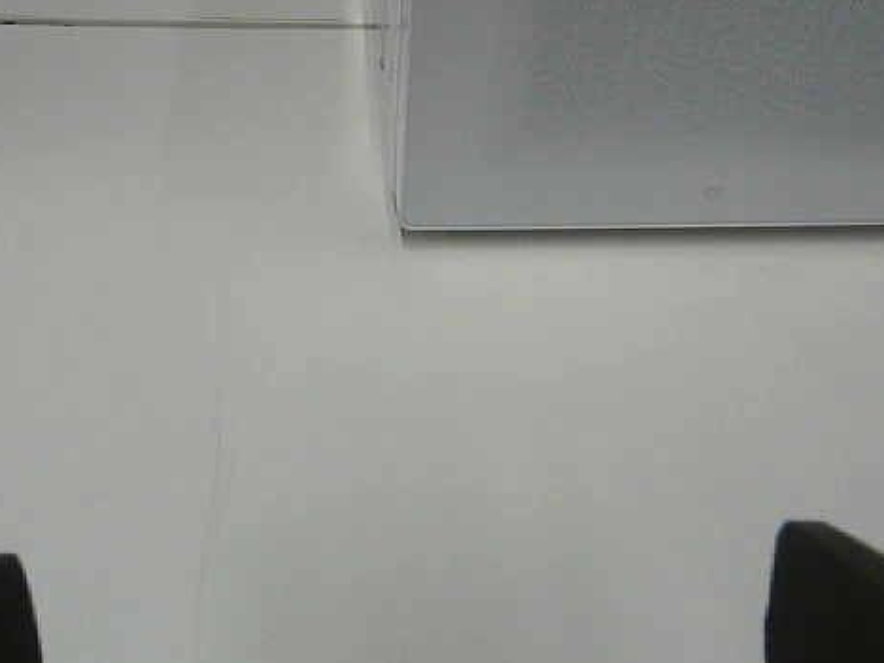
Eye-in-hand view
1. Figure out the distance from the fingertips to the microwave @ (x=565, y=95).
Around 40.9 cm.
